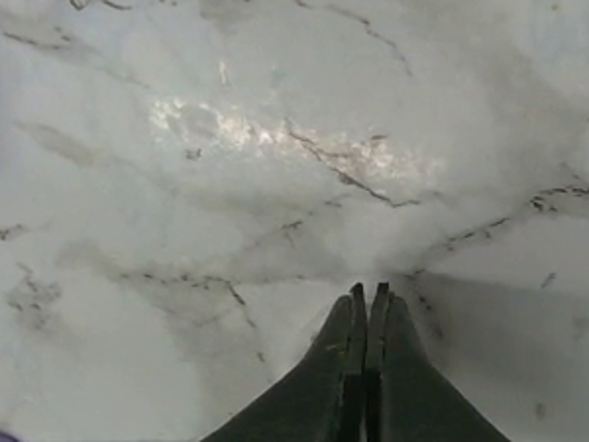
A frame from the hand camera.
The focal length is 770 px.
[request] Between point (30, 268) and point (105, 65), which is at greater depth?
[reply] It's point (30, 268).
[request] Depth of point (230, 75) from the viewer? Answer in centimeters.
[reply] Point (230, 75) sits about 15.4 cm away.
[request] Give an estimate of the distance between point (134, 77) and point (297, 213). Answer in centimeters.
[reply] 4.3 cm
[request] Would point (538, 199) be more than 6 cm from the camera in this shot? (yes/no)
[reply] yes
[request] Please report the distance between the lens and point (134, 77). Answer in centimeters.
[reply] 16.2 cm.
